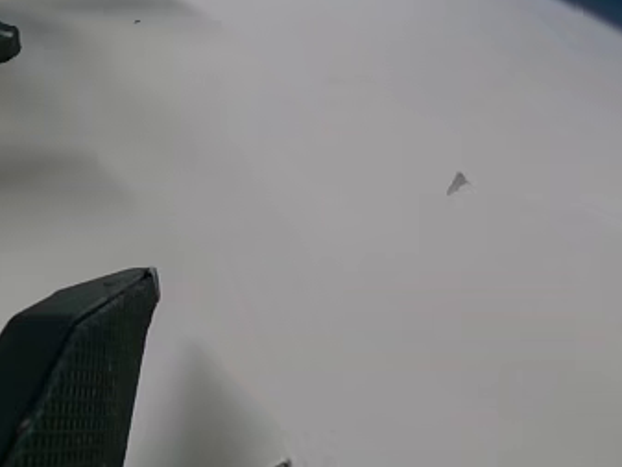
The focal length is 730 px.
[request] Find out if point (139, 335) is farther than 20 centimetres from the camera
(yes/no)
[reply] no
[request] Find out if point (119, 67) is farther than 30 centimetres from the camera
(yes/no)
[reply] no
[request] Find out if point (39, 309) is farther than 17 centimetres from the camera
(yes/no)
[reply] no
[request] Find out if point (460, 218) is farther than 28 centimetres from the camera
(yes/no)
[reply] no
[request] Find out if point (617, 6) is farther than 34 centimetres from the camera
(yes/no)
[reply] no
